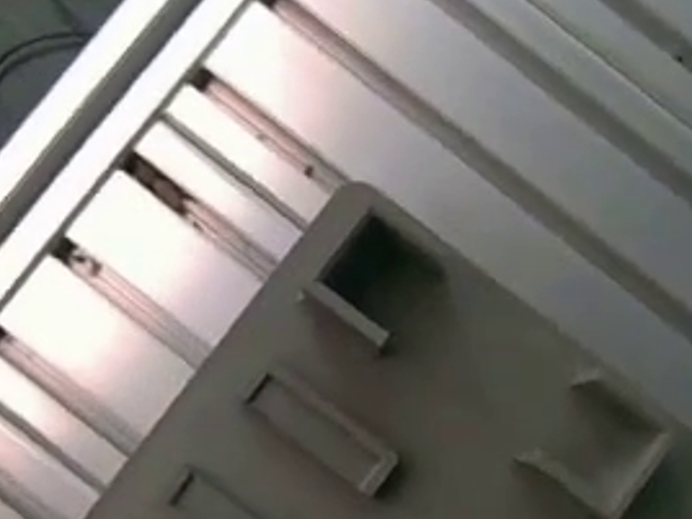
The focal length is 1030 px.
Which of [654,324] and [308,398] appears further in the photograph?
[654,324]

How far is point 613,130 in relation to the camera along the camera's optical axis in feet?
1.250

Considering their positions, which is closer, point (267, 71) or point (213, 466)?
point (213, 466)

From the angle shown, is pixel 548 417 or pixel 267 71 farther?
pixel 267 71

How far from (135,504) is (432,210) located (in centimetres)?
14.9

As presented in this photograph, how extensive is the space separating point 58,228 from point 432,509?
16.8 centimetres

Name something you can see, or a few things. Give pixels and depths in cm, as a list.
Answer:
- grey fixture plate [445,515]: 35.1 cm

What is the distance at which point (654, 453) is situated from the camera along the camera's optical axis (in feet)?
1.043

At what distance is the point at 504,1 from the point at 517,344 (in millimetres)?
128

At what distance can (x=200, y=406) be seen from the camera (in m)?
0.358

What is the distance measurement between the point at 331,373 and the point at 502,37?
14.0 centimetres

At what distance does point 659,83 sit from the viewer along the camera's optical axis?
1.257 ft

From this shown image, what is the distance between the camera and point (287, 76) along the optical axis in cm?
38.5

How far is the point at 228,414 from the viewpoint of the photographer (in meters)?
0.357

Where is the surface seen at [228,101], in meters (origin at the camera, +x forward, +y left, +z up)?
(0.389, 0.043, 0.057)

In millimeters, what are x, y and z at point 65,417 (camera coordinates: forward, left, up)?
(367, 100, -57)

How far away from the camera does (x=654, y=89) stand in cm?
38.3

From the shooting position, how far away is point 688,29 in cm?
38.5
